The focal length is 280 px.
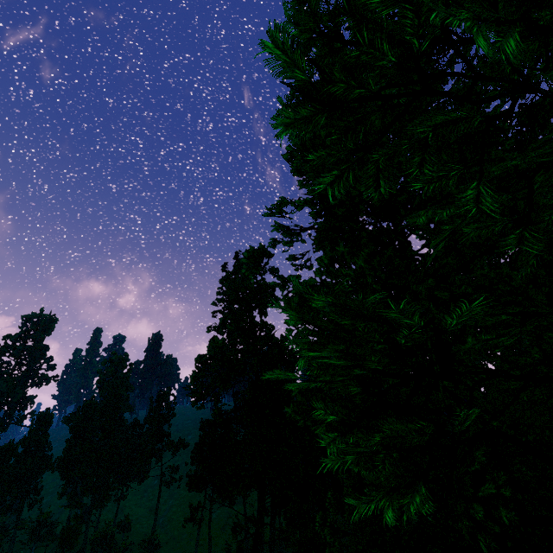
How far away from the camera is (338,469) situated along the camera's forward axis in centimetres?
962

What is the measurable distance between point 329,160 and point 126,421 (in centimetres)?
9360

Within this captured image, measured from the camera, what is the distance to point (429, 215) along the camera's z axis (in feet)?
10.9

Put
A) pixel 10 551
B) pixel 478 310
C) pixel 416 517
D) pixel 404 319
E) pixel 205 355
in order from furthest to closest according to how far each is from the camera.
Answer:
pixel 10 551, pixel 205 355, pixel 416 517, pixel 404 319, pixel 478 310

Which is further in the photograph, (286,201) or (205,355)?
(205,355)

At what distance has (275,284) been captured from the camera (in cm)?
1409

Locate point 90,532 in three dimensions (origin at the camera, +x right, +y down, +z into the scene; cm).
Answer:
(-4415, 6075, 6556)

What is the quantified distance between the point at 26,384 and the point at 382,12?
110m

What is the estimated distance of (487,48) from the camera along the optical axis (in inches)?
53.4

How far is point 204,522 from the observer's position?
6494cm

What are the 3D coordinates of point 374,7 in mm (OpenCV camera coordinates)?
(751, -2061, 2117)

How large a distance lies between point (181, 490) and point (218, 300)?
68097 mm

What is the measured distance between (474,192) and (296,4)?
11.8 meters

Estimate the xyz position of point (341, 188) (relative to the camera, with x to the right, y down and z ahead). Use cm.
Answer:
(51, -69, 217)

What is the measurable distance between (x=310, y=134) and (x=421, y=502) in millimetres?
3251

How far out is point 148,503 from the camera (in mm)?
75625

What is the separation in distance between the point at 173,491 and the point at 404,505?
102017mm

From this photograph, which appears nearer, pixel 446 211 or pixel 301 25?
pixel 301 25

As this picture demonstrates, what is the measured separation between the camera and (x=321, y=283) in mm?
7445

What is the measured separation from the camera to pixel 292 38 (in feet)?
7.36

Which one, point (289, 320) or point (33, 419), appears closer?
point (289, 320)

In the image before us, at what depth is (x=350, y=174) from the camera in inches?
86.6

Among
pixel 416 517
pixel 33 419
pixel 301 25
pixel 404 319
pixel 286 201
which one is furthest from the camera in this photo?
pixel 33 419
